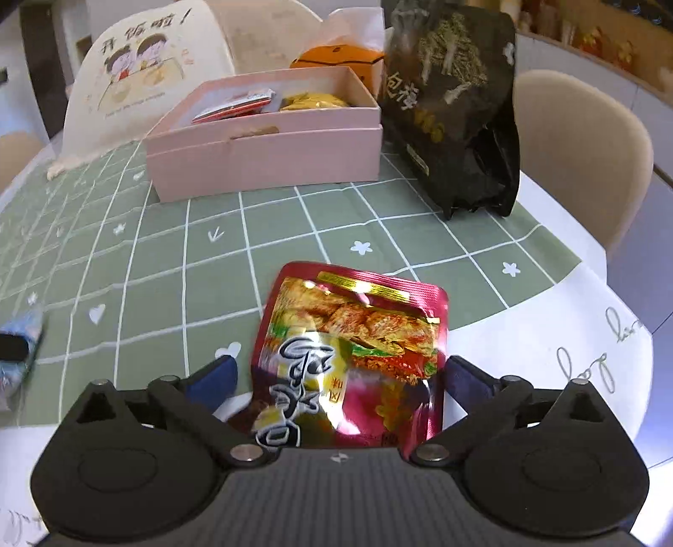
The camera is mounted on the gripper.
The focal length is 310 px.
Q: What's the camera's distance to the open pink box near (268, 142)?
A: Around 8.9 inches
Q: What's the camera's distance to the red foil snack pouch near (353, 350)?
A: Around 4.9 inches
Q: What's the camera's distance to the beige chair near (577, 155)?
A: Around 15.7 inches
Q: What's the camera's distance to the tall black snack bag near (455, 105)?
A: Around 7.6 inches
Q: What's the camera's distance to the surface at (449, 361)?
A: Around 4.7 inches
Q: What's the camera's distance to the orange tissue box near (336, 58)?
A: Around 14.2 inches
